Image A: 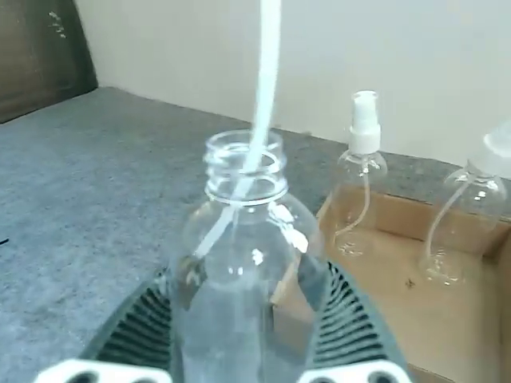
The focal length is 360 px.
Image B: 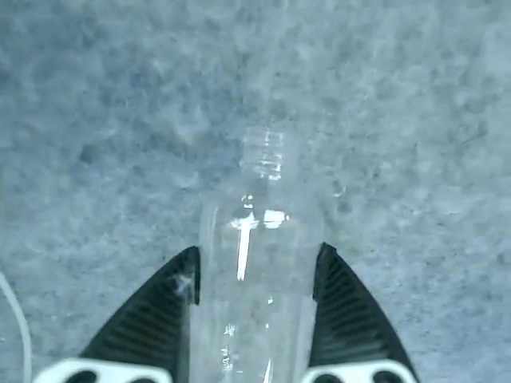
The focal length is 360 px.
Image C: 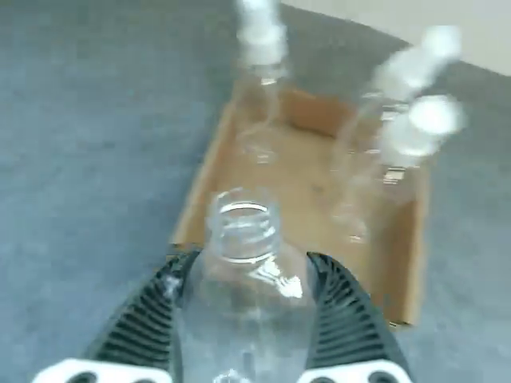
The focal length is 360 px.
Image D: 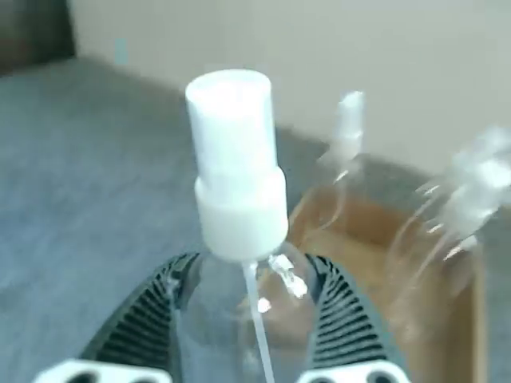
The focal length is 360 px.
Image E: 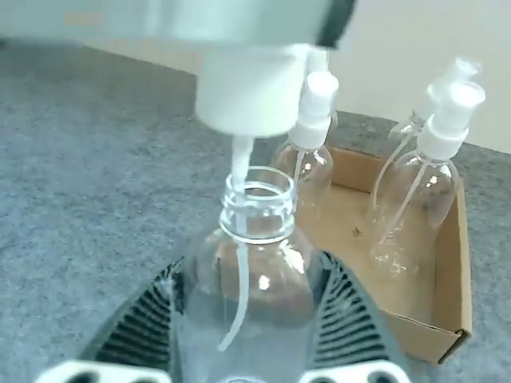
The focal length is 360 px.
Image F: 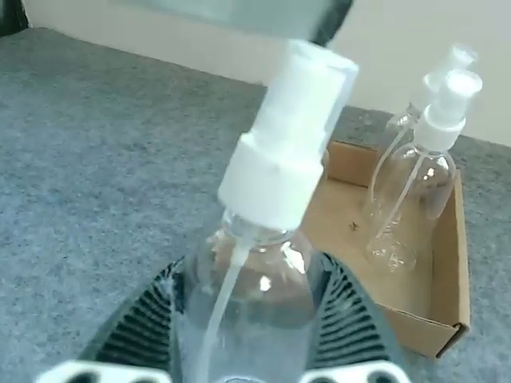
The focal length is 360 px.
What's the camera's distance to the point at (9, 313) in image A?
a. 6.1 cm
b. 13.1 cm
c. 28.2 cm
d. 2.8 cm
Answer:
c.
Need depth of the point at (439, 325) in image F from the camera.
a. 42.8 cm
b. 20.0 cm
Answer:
b.
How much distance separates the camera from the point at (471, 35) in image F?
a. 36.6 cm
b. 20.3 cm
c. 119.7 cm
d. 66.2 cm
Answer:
a.
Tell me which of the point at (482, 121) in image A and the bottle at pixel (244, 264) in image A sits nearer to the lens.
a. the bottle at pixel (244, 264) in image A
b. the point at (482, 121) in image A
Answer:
a.
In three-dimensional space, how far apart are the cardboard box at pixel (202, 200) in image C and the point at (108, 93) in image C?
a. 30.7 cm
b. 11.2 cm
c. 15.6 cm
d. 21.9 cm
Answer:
c.
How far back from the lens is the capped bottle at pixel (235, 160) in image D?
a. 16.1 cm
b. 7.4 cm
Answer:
b.
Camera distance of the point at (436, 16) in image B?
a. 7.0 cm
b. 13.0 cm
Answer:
b.
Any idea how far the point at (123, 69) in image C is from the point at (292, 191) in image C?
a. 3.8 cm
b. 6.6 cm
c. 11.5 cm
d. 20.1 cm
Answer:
d.
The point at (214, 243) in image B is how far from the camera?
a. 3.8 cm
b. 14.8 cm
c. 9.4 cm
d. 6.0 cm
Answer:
b.
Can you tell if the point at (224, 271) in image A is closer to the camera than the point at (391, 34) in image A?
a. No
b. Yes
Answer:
b.
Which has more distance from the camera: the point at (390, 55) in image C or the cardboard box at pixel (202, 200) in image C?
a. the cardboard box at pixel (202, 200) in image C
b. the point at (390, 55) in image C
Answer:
b.
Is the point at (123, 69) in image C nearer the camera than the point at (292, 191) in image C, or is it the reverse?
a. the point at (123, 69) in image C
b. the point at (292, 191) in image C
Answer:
b.
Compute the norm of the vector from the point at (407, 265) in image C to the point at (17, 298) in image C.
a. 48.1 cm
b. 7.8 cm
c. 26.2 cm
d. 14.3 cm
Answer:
c.
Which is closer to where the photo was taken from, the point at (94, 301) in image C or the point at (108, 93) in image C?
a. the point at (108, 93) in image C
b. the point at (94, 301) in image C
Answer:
b.
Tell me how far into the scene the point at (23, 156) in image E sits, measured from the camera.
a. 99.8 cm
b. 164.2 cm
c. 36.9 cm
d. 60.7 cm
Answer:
c.
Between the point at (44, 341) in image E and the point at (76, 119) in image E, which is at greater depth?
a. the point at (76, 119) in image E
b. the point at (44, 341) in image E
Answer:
a.
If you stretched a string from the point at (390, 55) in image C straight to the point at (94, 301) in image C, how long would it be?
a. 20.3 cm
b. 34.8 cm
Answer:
b.
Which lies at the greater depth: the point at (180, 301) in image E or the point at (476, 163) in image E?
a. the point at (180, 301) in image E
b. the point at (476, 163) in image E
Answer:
b.
